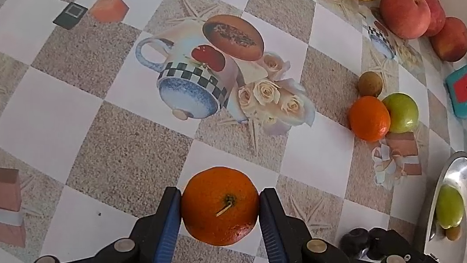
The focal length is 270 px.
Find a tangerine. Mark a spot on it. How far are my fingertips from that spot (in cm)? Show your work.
Where the fingertips would meet: pixel (216, 193), depth ≈ 13.1 cm
Tangerine: pixel (219, 207), depth ≈ 10.7 cm
Forward = object depth - fingertip depth = 10.7 - 13.1 = -2.4 cm
Right of the fingertips ≈ 0.1 cm
Down from the fingertips ≈ 0.0 cm
Straight-line distance = sqrt(forward^2 + right^2 + down^2) = sqrt((-2.4)^2 + 0.1^2 + 0.0^2) = 2.4 cm
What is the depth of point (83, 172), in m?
0.151
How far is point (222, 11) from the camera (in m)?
0.214
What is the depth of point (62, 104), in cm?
15.8
